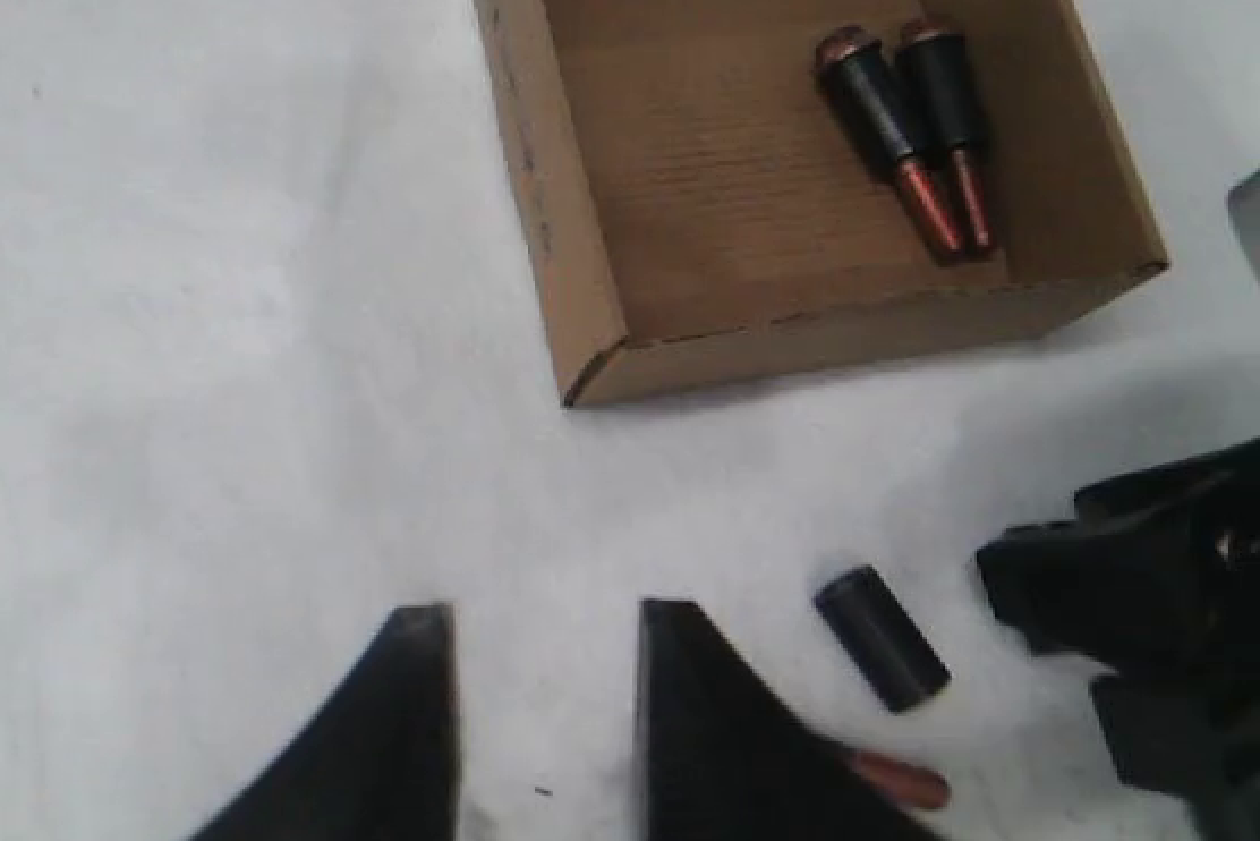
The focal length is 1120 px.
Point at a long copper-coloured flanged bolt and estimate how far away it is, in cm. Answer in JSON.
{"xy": [884, 125], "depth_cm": 32.0}
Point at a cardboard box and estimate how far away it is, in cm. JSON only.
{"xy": [712, 234], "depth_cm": 31.6}
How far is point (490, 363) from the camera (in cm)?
29.2
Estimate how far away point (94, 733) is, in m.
0.246
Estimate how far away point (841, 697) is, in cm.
28.2
